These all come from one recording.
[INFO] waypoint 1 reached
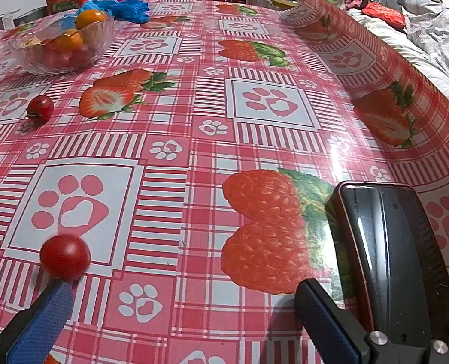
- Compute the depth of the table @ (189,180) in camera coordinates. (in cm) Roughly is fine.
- The camera is 15 centimeters from the table @ (189,180).
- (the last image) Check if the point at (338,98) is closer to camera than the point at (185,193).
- no
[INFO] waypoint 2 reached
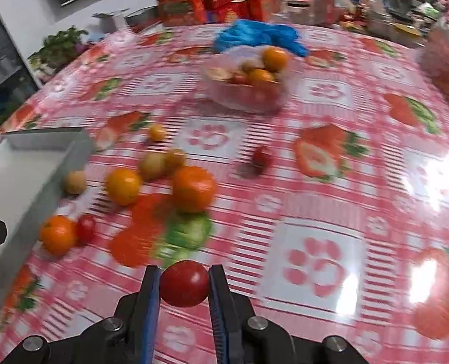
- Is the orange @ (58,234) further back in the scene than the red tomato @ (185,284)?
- yes
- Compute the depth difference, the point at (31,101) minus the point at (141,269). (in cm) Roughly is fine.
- My estimate is 20 centimeters.
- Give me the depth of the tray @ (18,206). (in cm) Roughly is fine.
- About 26 centimeters.
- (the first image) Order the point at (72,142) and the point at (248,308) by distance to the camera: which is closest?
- The closer one is the point at (248,308).
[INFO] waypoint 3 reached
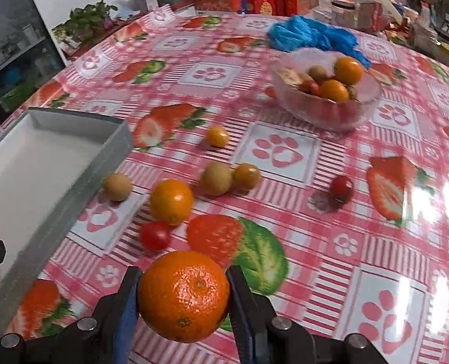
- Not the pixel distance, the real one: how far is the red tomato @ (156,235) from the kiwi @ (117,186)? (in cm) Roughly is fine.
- About 6 centimeters, straight-line.
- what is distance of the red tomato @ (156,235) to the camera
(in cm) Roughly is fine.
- About 18 centimeters.
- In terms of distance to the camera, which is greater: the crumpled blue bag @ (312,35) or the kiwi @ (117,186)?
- That would be the crumpled blue bag.
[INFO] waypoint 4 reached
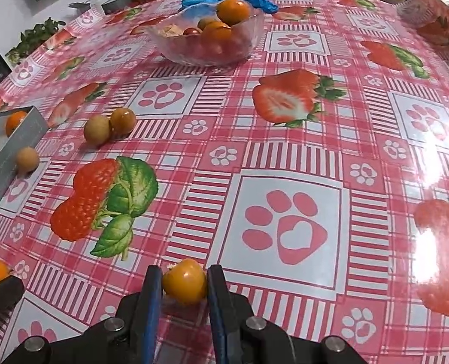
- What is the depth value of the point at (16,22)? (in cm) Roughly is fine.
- It's roughly 112 centimeters from the lens.
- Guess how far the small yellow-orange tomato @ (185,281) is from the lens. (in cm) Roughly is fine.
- Approximately 10 centimeters.
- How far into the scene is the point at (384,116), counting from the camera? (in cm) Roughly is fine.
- 19 centimeters or so.
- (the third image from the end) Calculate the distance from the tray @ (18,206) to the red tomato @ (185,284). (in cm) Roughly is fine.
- Best guess: 28 centimeters.
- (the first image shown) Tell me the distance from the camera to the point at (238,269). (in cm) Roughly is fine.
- Around 12 centimeters.
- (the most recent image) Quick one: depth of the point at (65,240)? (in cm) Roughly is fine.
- That's 16 centimeters.
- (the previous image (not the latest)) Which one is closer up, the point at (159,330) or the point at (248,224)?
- It looks like the point at (159,330) is nearer.
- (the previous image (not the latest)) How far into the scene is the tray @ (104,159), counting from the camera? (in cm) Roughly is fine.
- The camera is 23 centimeters from the tray @ (104,159).
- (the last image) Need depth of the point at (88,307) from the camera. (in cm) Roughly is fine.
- The depth is 13 centimeters.
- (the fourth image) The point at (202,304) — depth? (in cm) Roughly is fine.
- Approximately 12 centimeters.
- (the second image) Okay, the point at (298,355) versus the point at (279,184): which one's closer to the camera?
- The point at (298,355) sits closer.
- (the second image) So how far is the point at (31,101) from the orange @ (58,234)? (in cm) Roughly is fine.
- Roughly 37 centimeters.
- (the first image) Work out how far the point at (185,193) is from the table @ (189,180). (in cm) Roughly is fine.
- Around 1 centimeter.
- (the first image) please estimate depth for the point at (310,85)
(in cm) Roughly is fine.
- Roughly 26 centimeters from the viewpoint.
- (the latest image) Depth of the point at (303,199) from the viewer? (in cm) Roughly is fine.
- Depth: 15 centimeters.
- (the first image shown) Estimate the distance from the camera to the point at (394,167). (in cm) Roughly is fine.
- It's 19 centimeters away.
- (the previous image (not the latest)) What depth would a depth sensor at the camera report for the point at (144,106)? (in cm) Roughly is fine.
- Its depth is about 32 centimeters.
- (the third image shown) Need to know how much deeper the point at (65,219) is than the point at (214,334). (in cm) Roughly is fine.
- Close to 5 centimeters.
